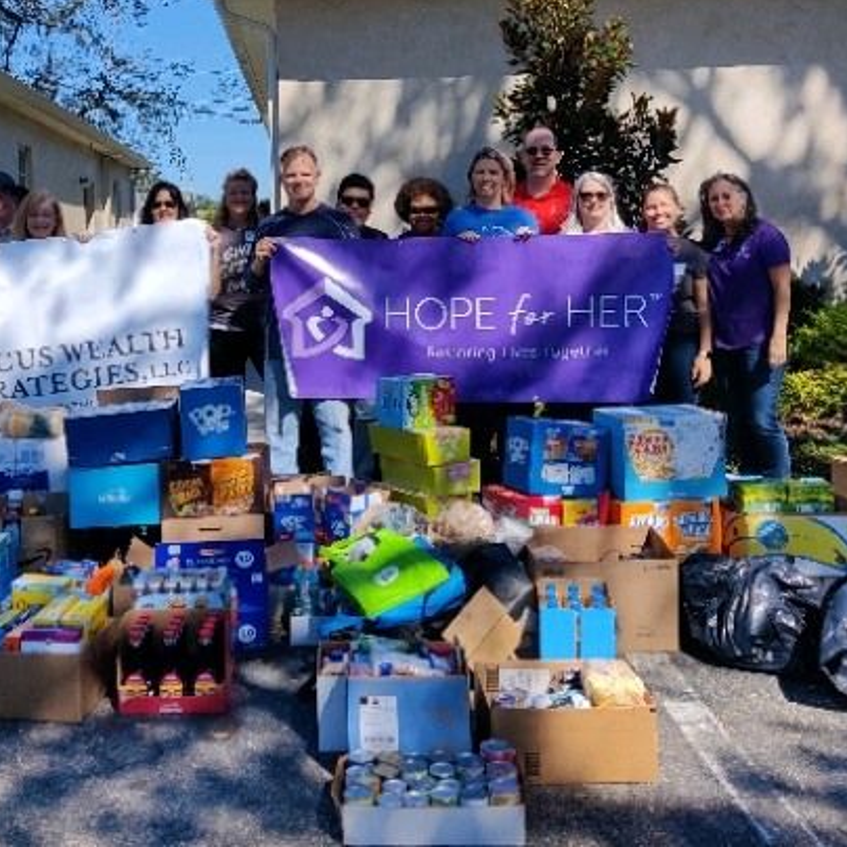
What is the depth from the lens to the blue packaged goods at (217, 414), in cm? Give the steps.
Opposite edges: (211, 379), (211, 460)
Real size across the view ≈ 34.1 cm
Size in pixels = 460 - 379 = 81 px
Focal length ≈ 1300 px
Distance = focal length * real size / size in pixels = 1300 * 34.1 / 81 = 547.3 cm
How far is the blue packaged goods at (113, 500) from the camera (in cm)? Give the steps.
Opposite edges: (66, 494), (161, 494)
Real size across the view ≈ 39.5 cm
Size in pixels = 161 - 66 = 95 px
Distance = focal length * real size / size in pixels = 1300 * 39.5 / 95 = 540.5 cm
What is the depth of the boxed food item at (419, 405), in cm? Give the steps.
Opposite edges: (372, 404), (455, 403)
Real size across the view ≈ 36.3 cm
Size in pixels = sqrt((455 - 372)^2 + (404 - 403)^2) = 83 px
Distance = focal length * real size / size in pixels = 1300 * 36.3 / 83 = 568.6 cm
